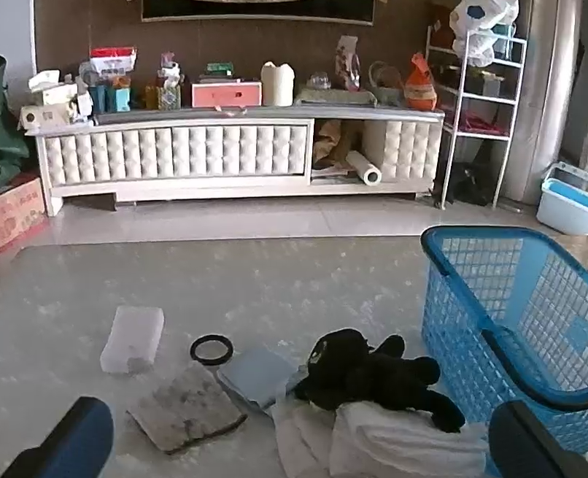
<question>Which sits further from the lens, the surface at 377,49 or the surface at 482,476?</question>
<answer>surface at 377,49</answer>
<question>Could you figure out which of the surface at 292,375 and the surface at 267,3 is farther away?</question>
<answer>surface at 267,3</answer>
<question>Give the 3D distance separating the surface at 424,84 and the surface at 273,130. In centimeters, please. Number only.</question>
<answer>64</answer>
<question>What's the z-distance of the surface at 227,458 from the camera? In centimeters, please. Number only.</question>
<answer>34</answer>
